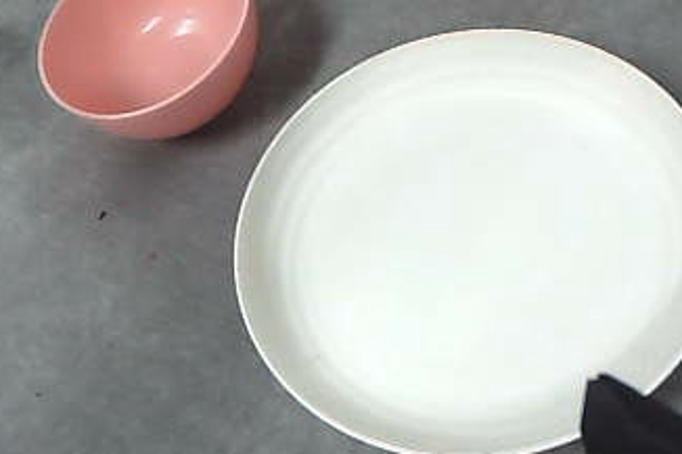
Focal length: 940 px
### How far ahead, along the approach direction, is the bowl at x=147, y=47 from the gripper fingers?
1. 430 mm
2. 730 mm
1. 430 mm

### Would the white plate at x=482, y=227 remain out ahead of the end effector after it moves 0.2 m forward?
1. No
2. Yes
2. Yes

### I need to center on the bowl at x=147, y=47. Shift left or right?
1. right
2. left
2. left

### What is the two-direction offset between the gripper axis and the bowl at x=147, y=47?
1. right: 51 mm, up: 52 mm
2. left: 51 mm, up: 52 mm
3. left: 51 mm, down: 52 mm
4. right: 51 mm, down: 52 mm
3. left: 51 mm, down: 52 mm

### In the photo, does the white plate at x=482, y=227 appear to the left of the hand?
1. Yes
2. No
2. No

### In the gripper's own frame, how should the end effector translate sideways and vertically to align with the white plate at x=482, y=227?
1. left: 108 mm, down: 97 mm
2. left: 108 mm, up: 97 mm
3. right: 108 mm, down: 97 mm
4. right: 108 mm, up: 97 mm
3. right: 108 mm, down: 97 mm

